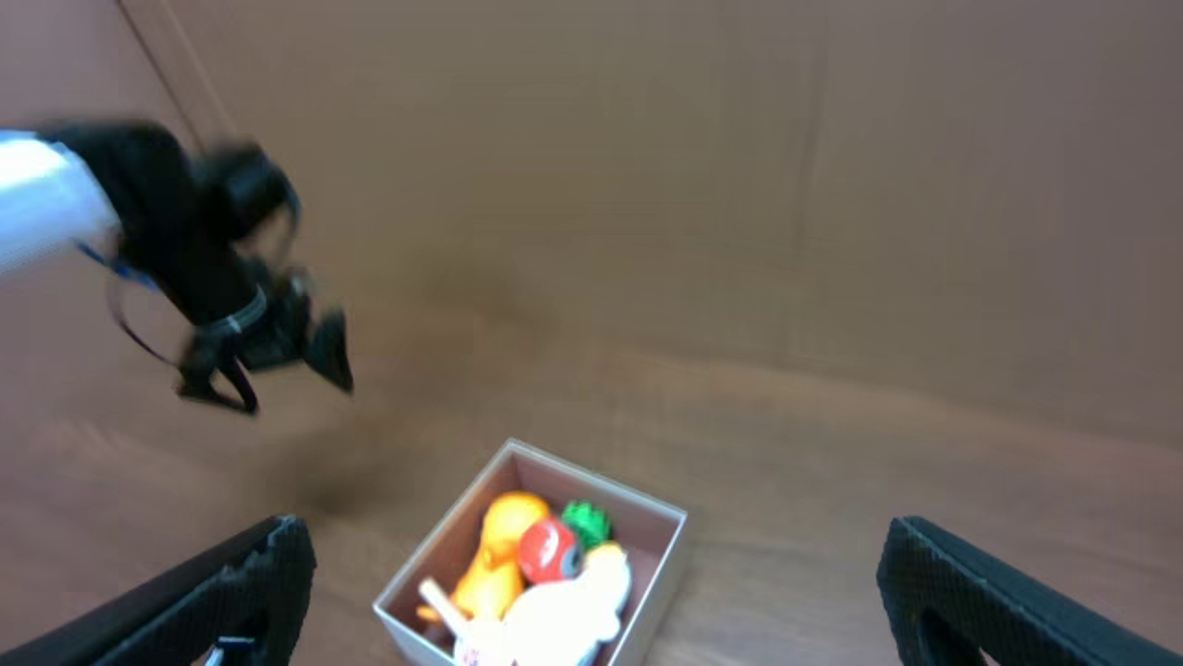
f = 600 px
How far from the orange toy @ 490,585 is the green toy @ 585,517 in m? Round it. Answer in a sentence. The 3D distance between the green toy @ 585,517 and the orange toy @ 490,585 comes to 0.11 metres.
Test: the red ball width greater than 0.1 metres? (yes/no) No.
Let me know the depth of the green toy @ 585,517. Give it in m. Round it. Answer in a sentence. The scene depth at the green toy @ 585,517 is 0.57 metres.
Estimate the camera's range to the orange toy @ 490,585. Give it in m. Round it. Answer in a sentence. The estimated depth of the orange toy @ 490,585 from the camera is 0.51 metres.
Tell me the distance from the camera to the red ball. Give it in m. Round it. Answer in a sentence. The red ball has a depth from the camera of 0.51 metres.
